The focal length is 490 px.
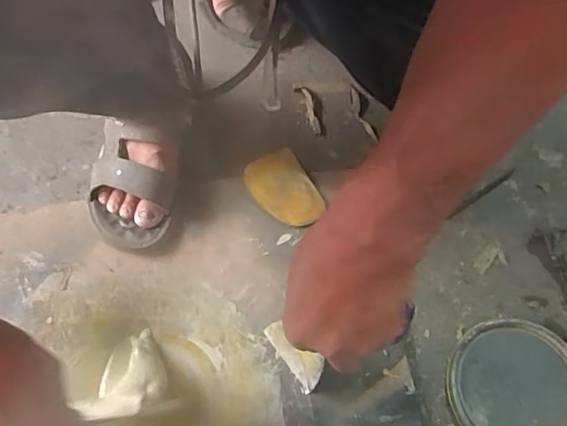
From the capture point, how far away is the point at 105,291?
0.519m

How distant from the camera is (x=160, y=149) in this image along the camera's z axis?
0.534 metres

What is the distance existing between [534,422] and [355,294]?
0.316 m

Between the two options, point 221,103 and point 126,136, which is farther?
point 221,103

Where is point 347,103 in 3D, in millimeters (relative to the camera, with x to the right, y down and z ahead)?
(80, -136, 620)

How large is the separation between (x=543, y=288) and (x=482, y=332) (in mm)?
91

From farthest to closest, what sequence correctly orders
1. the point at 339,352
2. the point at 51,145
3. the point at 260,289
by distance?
1. the point at 51,145
2. the point at 260,289
3. the point at 339,352

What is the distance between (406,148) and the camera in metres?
0.254

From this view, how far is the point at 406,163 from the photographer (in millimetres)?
253

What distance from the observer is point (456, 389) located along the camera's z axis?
48.8cm

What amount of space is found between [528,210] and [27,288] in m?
0.565

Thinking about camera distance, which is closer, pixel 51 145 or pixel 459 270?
pixel 459 270

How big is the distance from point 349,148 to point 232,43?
0.708ft

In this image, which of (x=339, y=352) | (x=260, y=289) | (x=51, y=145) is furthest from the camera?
(x=51, y=145)

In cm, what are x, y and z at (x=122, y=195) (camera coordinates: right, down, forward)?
(-17.7, -1.8, 54.3)

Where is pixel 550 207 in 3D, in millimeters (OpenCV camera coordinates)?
(316, -6, 572)

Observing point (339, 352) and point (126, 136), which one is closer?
point (339, 352)

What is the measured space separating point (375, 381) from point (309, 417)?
7.5 centimetres

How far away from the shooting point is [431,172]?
25.8 centimetres

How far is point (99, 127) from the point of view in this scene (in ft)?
2.011

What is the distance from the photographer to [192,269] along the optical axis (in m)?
0.532

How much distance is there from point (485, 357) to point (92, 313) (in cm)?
41.0

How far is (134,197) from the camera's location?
0.541 meters
